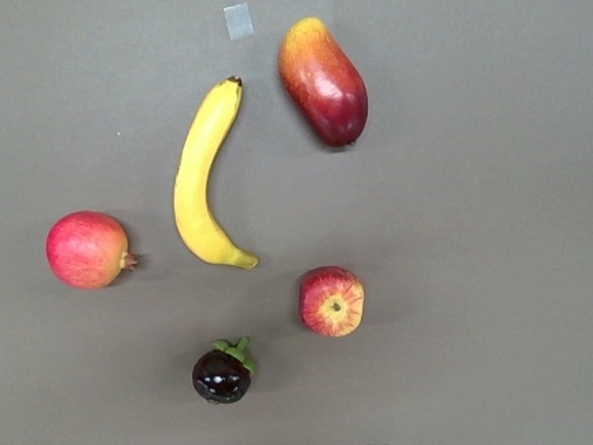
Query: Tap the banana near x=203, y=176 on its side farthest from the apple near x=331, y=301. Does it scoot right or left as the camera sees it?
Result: right
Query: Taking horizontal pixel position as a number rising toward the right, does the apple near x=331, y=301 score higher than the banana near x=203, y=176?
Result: yes
